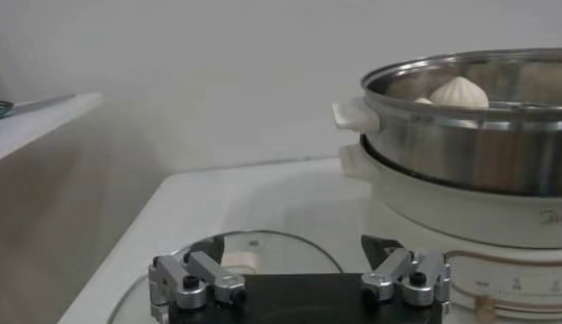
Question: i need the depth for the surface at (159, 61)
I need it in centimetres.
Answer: 67.8 centimetres.

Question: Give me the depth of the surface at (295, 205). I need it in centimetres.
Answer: 59.1 centimetres.

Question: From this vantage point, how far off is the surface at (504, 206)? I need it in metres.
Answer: 0.285 metres.

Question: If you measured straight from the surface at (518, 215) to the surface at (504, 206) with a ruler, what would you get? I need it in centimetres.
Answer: 1.3 centimetres.

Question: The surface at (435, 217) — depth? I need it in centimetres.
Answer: 32.9 centimetres.

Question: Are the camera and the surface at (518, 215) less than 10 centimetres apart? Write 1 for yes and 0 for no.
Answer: 0

